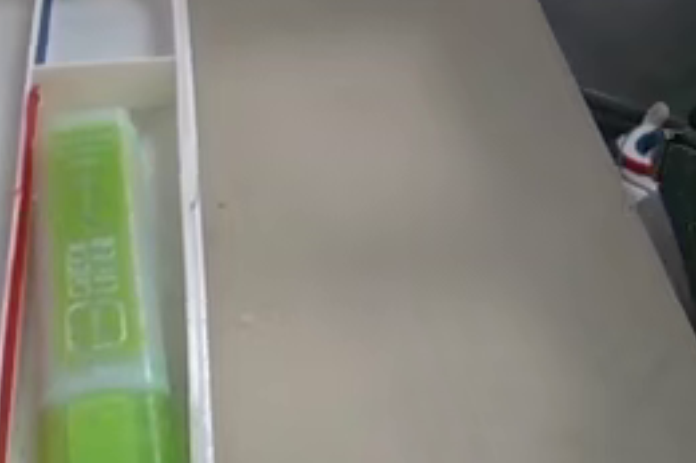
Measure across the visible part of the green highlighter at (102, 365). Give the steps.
Physical size ≈ 2.4 cm
Edge pixels: (44, 365), (167, 365)
Size in the image = 167 - 44 = 123 px
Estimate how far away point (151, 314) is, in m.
0.214
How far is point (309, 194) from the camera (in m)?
0.251
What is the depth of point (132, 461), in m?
0.187
